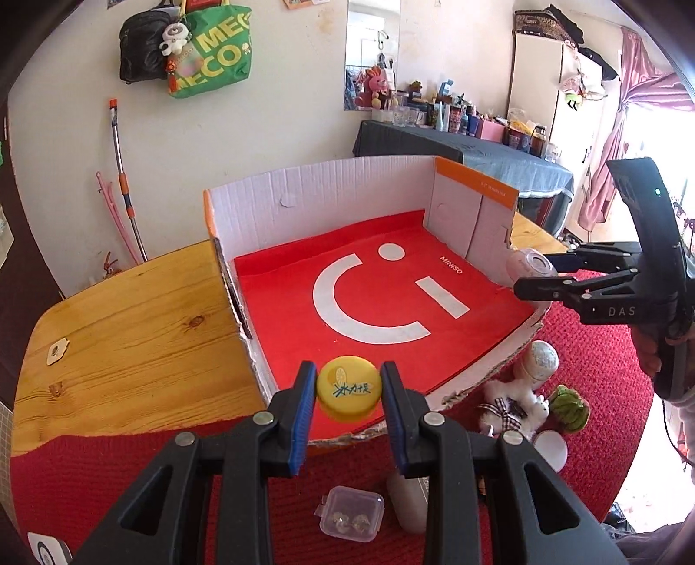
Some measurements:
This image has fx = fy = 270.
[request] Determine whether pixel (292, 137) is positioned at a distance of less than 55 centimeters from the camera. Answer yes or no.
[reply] no
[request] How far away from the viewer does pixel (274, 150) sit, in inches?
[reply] ~40.7 inches
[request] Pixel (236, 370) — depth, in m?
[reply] ~0.201 meters
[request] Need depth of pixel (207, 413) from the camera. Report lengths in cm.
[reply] ~17.0 centimeters
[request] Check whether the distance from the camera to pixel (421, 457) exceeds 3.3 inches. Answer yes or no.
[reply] no
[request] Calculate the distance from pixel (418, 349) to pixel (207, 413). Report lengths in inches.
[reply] ~6.9 inches
